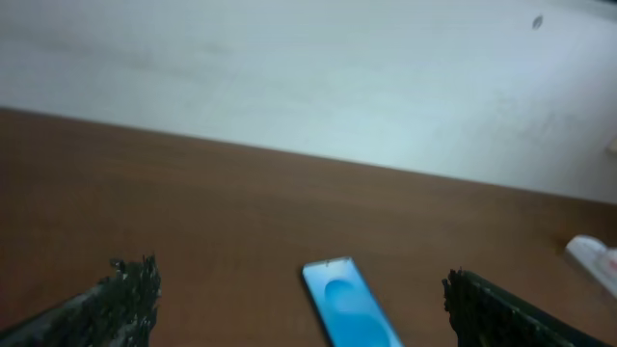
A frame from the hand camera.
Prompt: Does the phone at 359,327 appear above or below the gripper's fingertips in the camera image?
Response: The phone at 359,327 appears below the gripper's fingertips in the camera image.

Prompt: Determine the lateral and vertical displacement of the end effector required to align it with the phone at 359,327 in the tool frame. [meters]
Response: It's 0.055 meters right and 0.229 meters down.

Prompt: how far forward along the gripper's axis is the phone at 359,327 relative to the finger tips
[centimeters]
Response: Approximately 16.2 centimeters.

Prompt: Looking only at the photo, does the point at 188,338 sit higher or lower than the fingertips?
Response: In the photo, the point at 188,338 appears lower than the fingertips.

